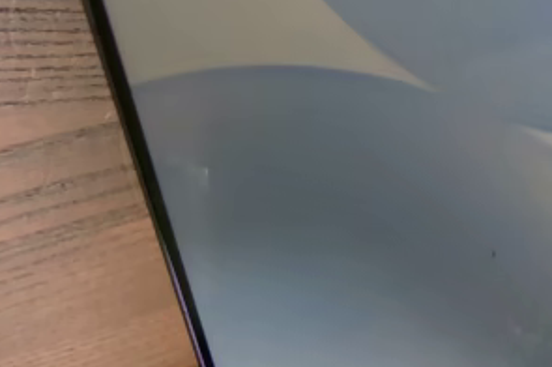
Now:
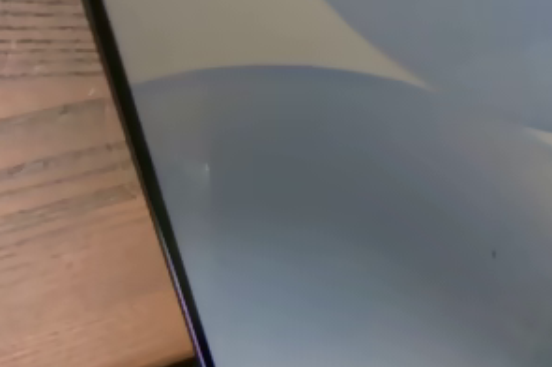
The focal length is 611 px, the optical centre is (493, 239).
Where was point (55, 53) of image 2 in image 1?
[73, 79]
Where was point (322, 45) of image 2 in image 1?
moved
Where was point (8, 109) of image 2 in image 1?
[27, 134]
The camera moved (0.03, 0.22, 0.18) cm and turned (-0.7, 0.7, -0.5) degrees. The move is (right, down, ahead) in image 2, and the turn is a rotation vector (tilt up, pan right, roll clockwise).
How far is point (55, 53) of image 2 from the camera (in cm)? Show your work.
In image 1: (73, 79)
Lens distortion: too large to triangulate
Depth ≈ 13.0 cm
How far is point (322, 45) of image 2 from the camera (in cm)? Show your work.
In image 1: it moved, so can't triangulate
Depth ≈ 5.8 cm
